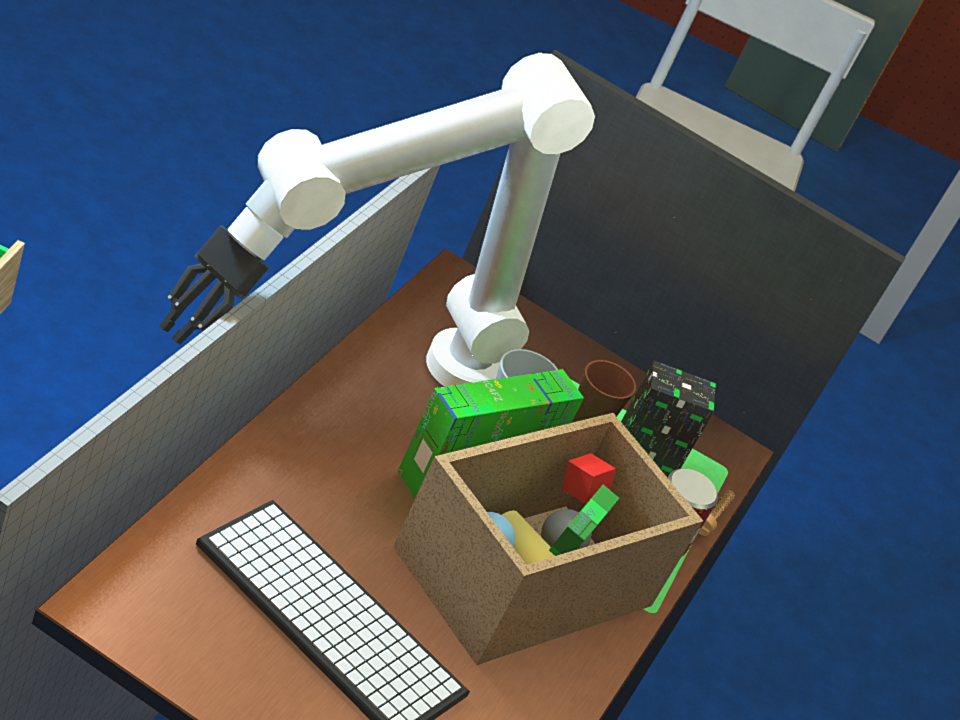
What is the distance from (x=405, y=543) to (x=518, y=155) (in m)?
0.52

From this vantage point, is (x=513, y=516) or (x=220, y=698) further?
(x=513, y=516)

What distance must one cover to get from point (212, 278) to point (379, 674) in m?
0.57

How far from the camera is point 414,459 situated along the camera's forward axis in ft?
7.98

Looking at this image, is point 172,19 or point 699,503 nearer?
point 699,503

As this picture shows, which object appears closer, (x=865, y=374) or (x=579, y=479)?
(x=579, y=479)

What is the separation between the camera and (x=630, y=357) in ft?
9.92

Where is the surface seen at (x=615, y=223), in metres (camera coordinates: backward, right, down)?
(-2.917, 0.215, -0.217)

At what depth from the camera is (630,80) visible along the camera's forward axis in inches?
215.69

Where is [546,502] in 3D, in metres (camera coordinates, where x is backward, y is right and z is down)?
(-2.488, 0.090, 0.193)

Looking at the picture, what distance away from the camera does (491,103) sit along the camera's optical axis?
2.33 meters

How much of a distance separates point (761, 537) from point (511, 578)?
6.690 feet

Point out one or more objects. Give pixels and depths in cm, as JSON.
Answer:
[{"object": "block", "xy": [587, 477], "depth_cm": 237.0}]

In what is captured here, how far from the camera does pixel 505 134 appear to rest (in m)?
2.34

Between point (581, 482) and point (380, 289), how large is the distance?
0.69m

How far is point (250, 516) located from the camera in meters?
2.30

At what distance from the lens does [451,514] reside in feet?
7.39

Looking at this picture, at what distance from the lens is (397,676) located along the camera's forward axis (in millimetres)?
2189
